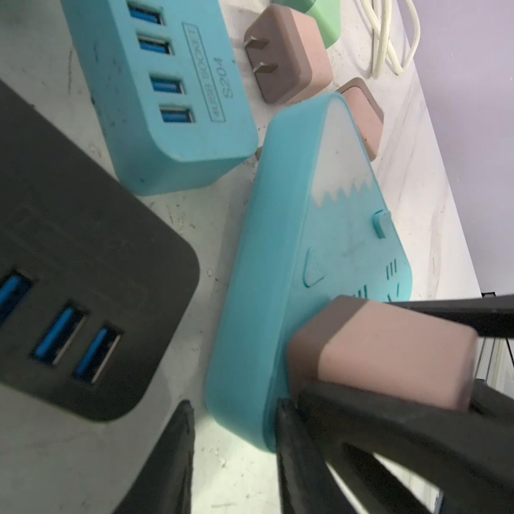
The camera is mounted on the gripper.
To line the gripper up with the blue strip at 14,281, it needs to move 4.7cm to the left.
